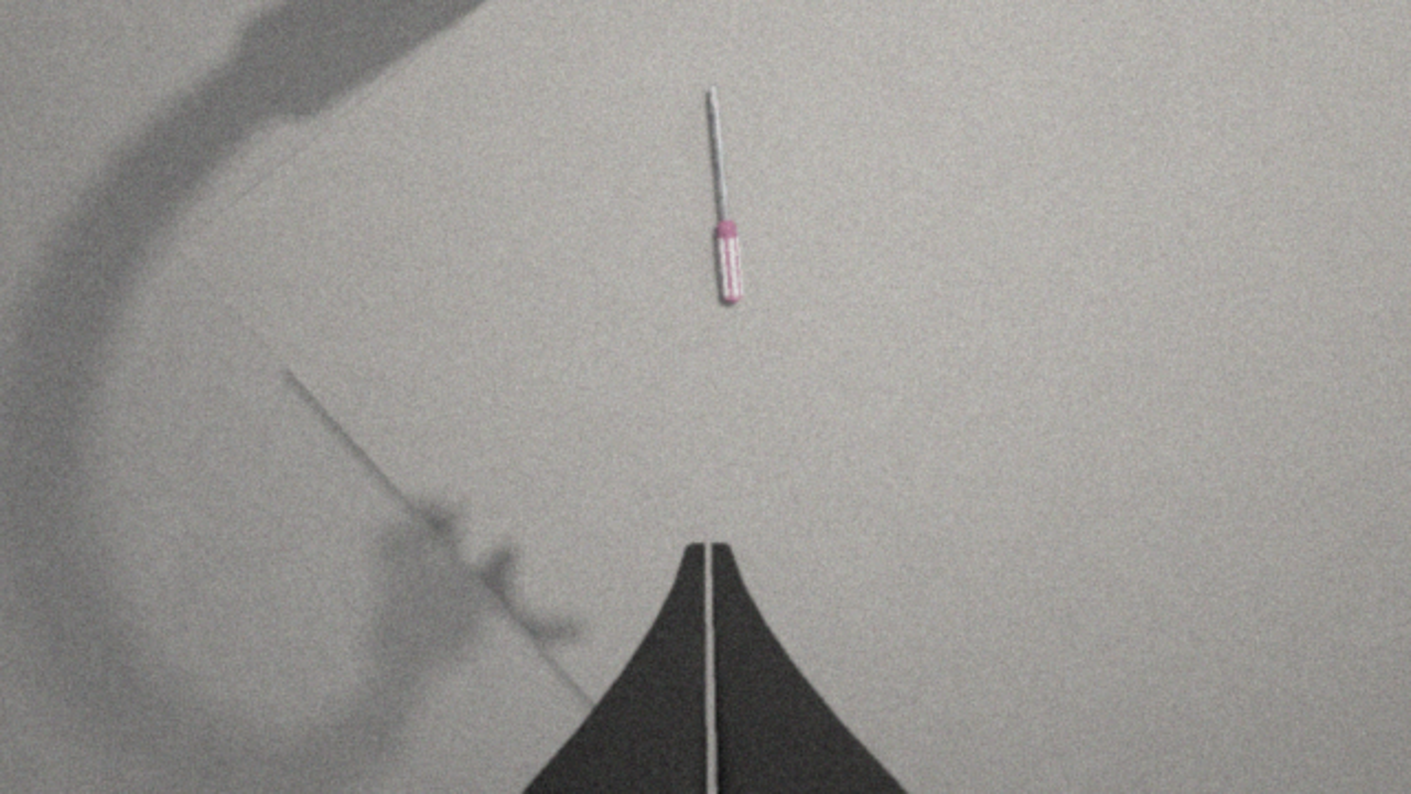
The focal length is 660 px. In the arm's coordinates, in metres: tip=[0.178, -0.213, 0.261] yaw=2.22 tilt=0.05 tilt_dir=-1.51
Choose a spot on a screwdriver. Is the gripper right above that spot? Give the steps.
Screwdriver: at (726, 226)
Spot straight below the gripper: (726, 232)
Error right in the picture ≈ -0.001 m
Error up in the picture ≈ 0.004 m
Picture right, in the arm's axes = (cos(yaw), sin(yaw)) = (cos(2.22), sin(2.22)) = (-0.605, 0.797)
Picture up, in the arm's axes = (-sin(yaw), cos(yaw)) = (-0.797, -0.605)
Move = error right * picture right + error up * picture up = -0.001 * (-0.605, 0.797) + 0.004 * (-0.797, -0.605) = (-0.003, -0.003) m
New position = tip + move = (0.178, -0.213) + (-0.003, -0.003) = (0.175, -0.216) m
Distance to move = sqrt((-0.003)^2 + (-0.003)^2) = 0.004 m
Lined up (within 0.02 m)? 0.004 < 0.02, so yes
